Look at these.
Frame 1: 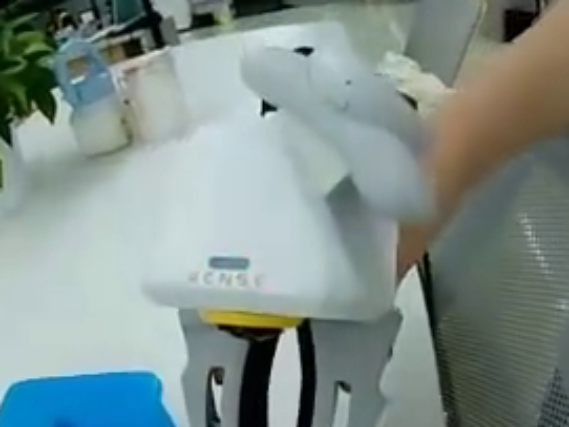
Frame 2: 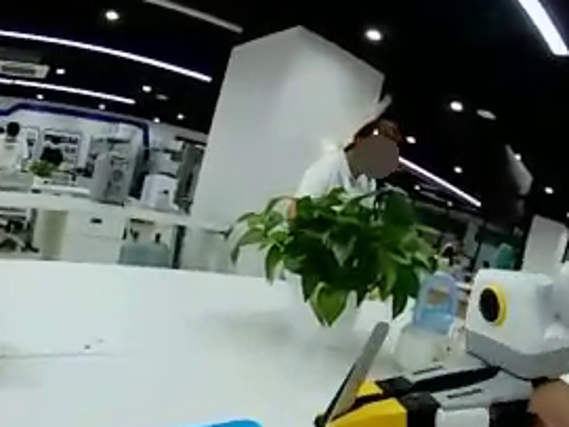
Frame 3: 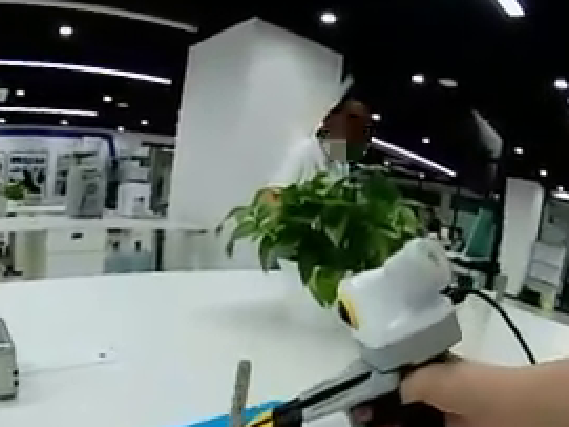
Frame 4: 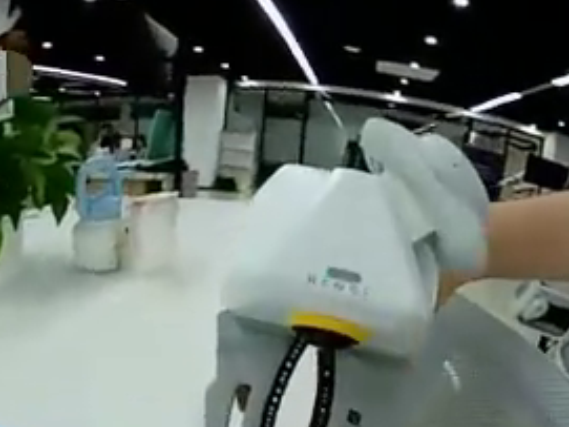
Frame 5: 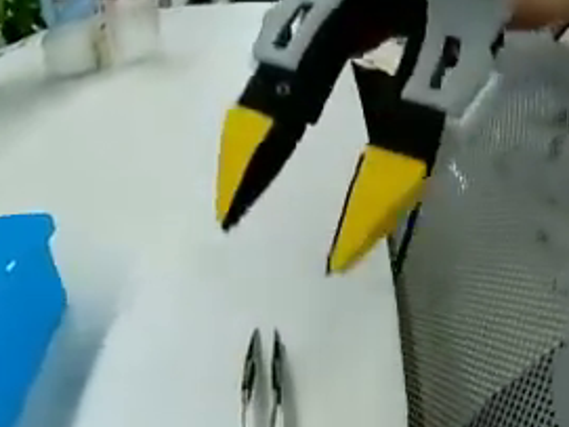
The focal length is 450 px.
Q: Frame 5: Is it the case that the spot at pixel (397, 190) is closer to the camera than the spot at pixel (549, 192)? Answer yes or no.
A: yes
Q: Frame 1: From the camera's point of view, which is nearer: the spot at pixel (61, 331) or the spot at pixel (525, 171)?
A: spot at pixel (525, 171)
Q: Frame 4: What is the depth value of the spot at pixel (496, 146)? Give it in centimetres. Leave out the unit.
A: 503.5
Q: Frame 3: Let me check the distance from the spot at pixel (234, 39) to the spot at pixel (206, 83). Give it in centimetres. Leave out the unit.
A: 46.5
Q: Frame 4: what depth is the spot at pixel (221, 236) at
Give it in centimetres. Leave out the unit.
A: 107.6
